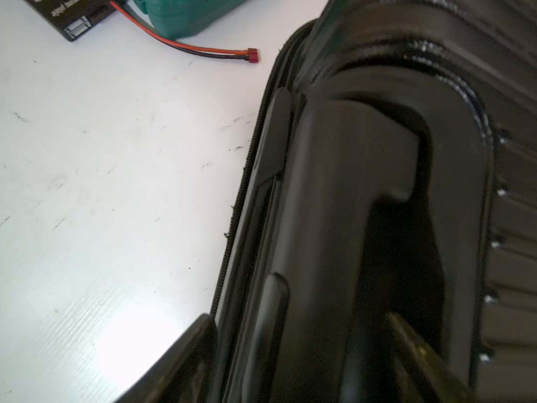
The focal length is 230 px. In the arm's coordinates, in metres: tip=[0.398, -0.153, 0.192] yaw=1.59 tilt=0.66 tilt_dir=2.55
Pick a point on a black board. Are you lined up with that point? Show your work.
Black board: pixel (69, 11)
Spot straight below the gripper: (235, 252)
Error right in the image ≈ -0.144 m
Error up in the image ≈ 0.203 m
Image right, in the arm's axes = (cos(yaw), sin(yaw)) = (cos(1.59), sin(1.59)) = (-0.019, 1.000)
Image up, in the arm's axes = (-sin(yaw), cos(yaw)) = (-1.000, -0.019)
Move = error right × image right + error up × image up = -0.144 × (-0.019, 1.000) + 0.203 × (-1.000, -0.019) = (-0.200, -0.148) m
Target = tip + move = (0.398, -0.153) + (-0.200, -0.148) = (0.198, -0.301) m
Distance to move = √((-0.200)² + (-0.148)²) = 0.249 m
Lined up (within 0.02 m)? 0.249 ≥ 0.02, so no
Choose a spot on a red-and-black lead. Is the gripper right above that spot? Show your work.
Red-and-black lead: pixel (199, 49)
Spot straight below the gripper: (235, 252)
Error right in the image ≈ -0.040 m
Error up in the image ≈ 0.201 m
Image right, in the arm's axes = (cos(yaw), sin(yaw)) = (cos(1.59), sin(1.59)) = (-0.019, 1.000)
Image up, in the arm's axes = (-sin(yaw), cos(yaw)) = (-1.000, -0.019)
Move = error right × image right + error up × image up = -0.040 × (-0.019, 1.000) + 0.201 × (-1.000, -0.019) = (-0.200, -0.044) m
Target = tip + move = (0.398, -0.153) + (-0.200, -0.044) = (0.198, -0.197) m
Distance to move = √((-0.200)² + (-0.044)²) = 0.205 m
Lined up (within 0.02 m)? 0.205 ≥ 0.02, so no
